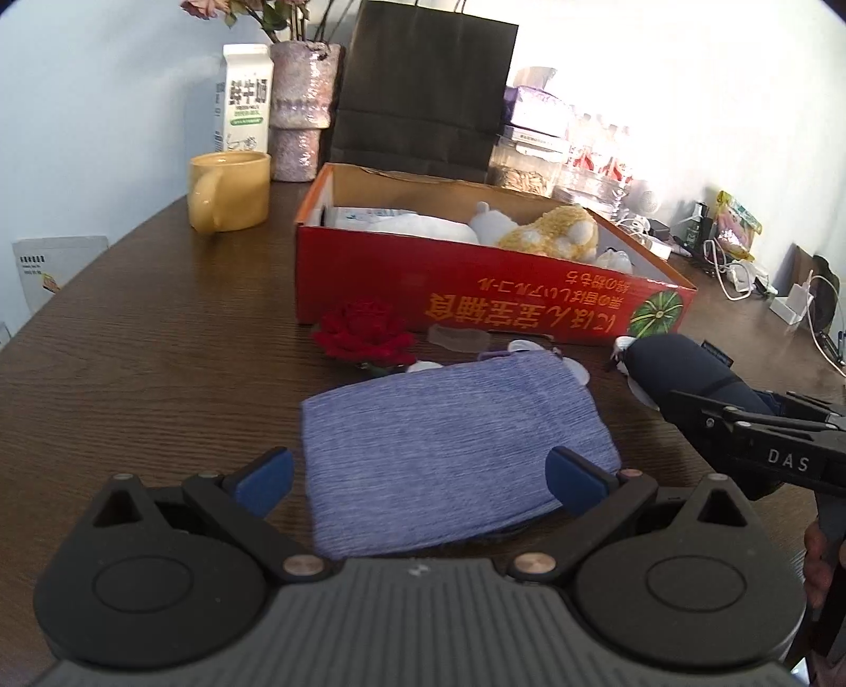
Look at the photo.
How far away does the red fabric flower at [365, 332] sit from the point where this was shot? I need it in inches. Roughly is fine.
The depth is 9 inches.
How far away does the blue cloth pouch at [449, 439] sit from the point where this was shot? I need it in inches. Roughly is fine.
The depth is 7 inches.
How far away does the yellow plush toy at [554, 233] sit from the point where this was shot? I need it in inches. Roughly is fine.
The depth is 12 inches.
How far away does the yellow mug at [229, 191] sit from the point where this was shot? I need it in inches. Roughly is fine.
The depth is 14 inches.
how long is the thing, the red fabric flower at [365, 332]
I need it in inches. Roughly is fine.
It's about 2 inches long.
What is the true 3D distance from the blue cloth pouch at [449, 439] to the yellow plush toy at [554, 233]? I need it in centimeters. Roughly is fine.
That's roughly 22 centimeters.
